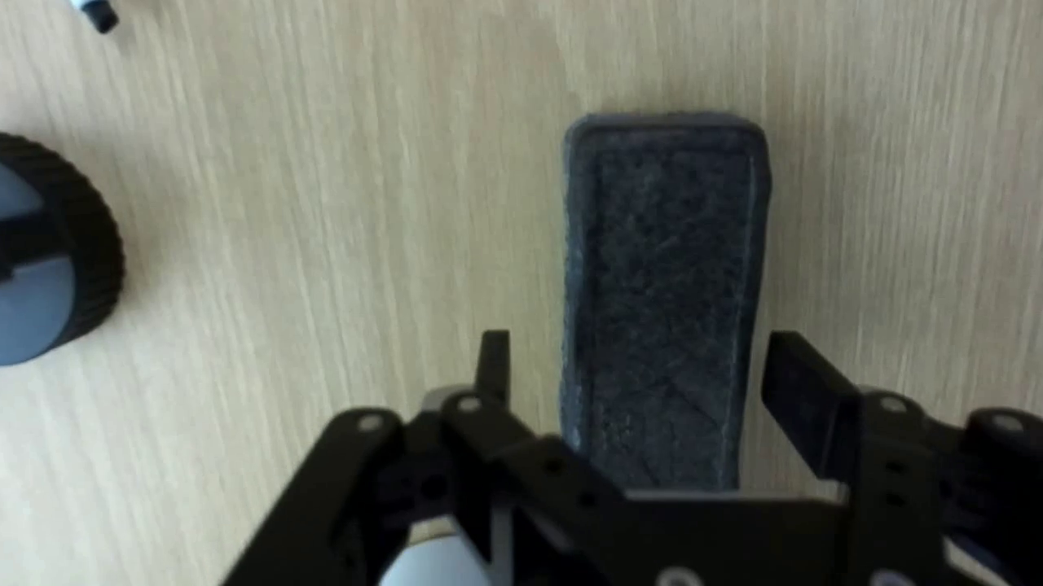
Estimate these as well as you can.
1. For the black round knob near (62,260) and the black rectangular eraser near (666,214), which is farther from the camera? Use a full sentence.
Checking the black round knob near (62,260) against the black rectangular eraser near (666,214), the farther from the camera turns out to be the black round knob.
